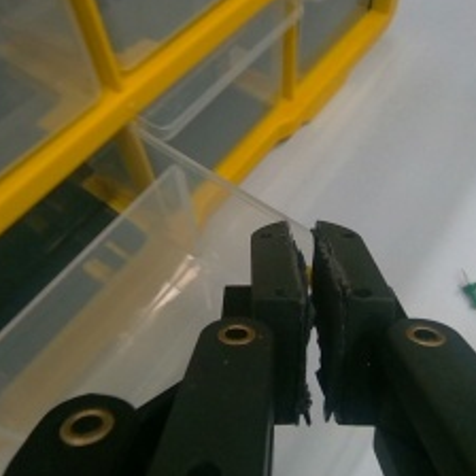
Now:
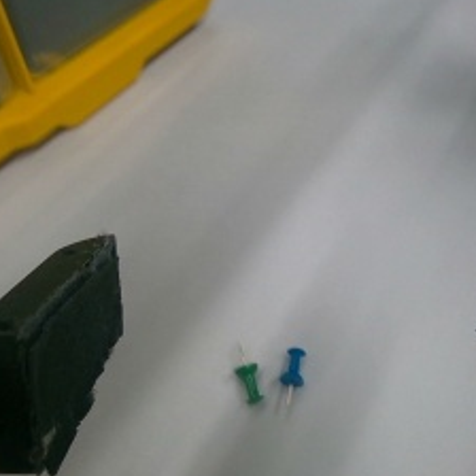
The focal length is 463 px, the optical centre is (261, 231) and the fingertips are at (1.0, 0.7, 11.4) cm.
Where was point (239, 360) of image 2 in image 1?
[465, 281]
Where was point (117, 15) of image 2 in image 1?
[336, 37]
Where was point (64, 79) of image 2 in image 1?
[310, 87]
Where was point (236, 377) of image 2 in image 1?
[463, 292]
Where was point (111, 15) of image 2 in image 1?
[333, 38]
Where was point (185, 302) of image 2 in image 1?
[418, 244]
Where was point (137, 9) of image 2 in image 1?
[346, 31]
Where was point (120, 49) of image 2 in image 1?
[340, 63]
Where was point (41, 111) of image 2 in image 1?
[300, 112]
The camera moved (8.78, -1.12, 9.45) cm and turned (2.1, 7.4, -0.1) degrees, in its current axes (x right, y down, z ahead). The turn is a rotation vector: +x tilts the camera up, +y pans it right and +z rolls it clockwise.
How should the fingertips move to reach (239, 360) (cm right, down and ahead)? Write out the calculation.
In image 1: (465, 281)
Lens distortion: small
Corrected for the turn = (465, 281) rotated by (-2.1, -7.4, 0.1) degrees = (398, 296)
Shift in x = 398 - 239 = 159 px
Pixels from centre = 398 - 261 = 137 px
Depth = (focal length × move right - pixels from centre × move ahead) / shift = (463 × 8.78 - 137 × 9.45) / 159 = (4065.14 - 1294.65) / 159 = 2770.49 / 159 = 17.4 cm
Right of the camera = (x - centre x) × depth / focal length = (239 - 261) × 17.4 / 463 = -0.8 cm
Down from the camera = (y - centre y) × depth / focal length = (360 - 231) × 17.4 / 463 = 4.8 cm
Offset = (right, down, depth) - fingertips = (-0.8, 4.8, 17.4) - (1.0, 0.7, 11.4) = (-1.8, 4.1, 6.0) cm
Between the fingers? no
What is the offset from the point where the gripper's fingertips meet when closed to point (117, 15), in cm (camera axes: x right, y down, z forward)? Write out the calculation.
In image 1: (336, 37)
Lens distortion: small
Corrected for the turn = (336, 37) rotated by (-2.1, -7.4, 0.1) degrees = (275, 59)
Shift in x = 275 - 117 = 158 px
Pixels from centre = 275 - 261 = 14 px
Depth = (focal length × move right - pixels from centre × move ahead) / shift = (463 × 8.78 - 14 × 9.45) / 158 = (4065.14 - 132.3) / 158 = 3932.84 / 158 = 24.9 cm
Right of the camera = (x - centre x) × depth / focal length = (117 - 261) × 24.9 / 463 = -7.7 cm
Down from the camera = (y - centre y) × depth / focal length = (15 - 231) × 24.9 / 463 = -11.6 cm
Offset = (right, down, depth) - fingertips = (-7.7, -11.6, 24.9) - (1.0, 0.7, 11.4) = (-8.7, -12.3, 13.5) cm
Between the fingers? no
